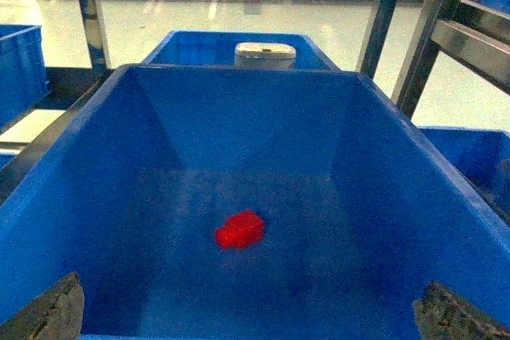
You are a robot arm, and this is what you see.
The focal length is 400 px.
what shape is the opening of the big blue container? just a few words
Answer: roughly rectangular
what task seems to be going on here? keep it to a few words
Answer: picking an item from a bin
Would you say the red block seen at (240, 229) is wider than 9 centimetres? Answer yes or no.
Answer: no
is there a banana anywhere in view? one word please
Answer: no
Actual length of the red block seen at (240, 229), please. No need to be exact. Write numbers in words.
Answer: seven centimetres
